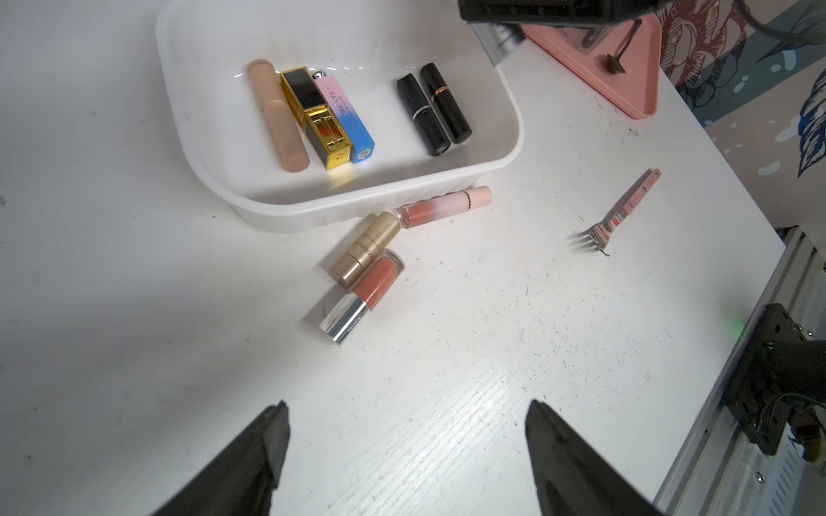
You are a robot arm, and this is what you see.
Q1. Would a 300 mm advance of the TCP along its approach vector fall short of the tan tube at [271, 99]? (yes/no)
A1. no

Q2. Can you confirm the jaws are lined up with the black square-capped lipstick at [443, 101] to within 49 mm? (yes/no)
A2. no

Q3. Robot self-check: advance 200 mm in gripper direction; still short of the black square-capped lipstick at [443, 101]? (yes/no)
A3. yes

Q4. Figure out whether the tan tube at [271, 99] lies left or right of the hand. Tell me briefly.
A4. The tan tube at [271, 99] lies to the gripper's left.

